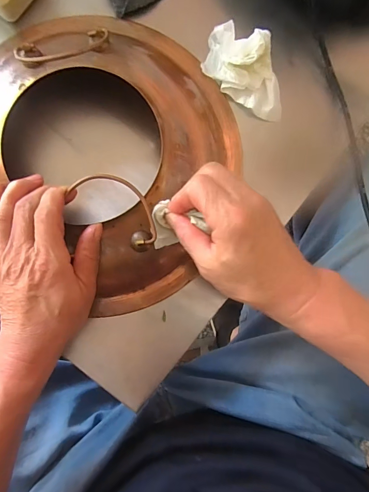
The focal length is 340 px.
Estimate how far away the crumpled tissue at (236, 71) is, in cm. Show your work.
Edges: (260, 28), (260, 120)
Actual span ≈ 8.7 cm
Apparent span = 120 - 28 = 92 px
Distance = focal length × actual span / apparent span = 340 × 8.7 / 92 = 32.2 cm
